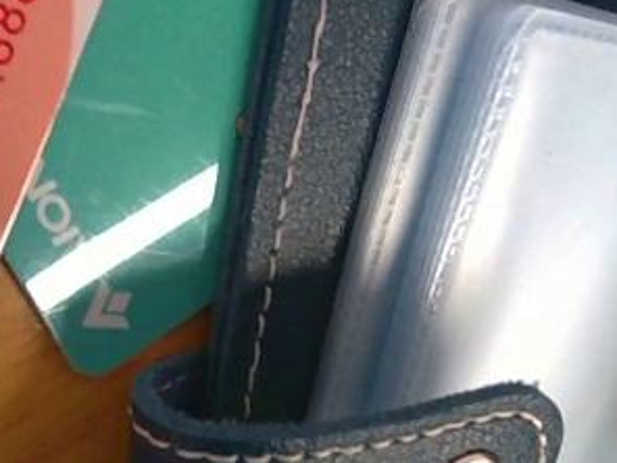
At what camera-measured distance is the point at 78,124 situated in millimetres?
63

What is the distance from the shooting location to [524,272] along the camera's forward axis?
0.090 metres

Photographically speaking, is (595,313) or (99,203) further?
(595,313)

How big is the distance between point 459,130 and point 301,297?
0.022 metres

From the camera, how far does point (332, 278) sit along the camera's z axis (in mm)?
82

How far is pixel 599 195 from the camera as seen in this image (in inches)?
3.68

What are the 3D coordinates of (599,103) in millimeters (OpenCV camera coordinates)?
(30, -13, 87)

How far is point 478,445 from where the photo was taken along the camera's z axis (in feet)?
0.257

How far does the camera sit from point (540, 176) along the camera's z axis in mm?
86

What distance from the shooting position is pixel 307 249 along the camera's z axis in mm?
79

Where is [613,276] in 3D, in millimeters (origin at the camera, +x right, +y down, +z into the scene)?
(38, 6, 102)

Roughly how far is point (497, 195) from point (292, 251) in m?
0.021

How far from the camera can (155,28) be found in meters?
0.064

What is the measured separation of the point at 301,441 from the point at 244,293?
0.016m

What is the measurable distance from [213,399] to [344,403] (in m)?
0.015

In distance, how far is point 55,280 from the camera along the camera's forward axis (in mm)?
66

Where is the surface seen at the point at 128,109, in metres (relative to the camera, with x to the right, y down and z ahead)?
(-0.014, -0.010, 0.065)

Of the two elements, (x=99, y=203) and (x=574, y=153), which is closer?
(x=99, y=203)

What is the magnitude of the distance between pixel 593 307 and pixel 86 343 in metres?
0.063

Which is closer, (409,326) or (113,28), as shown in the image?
(113,28)
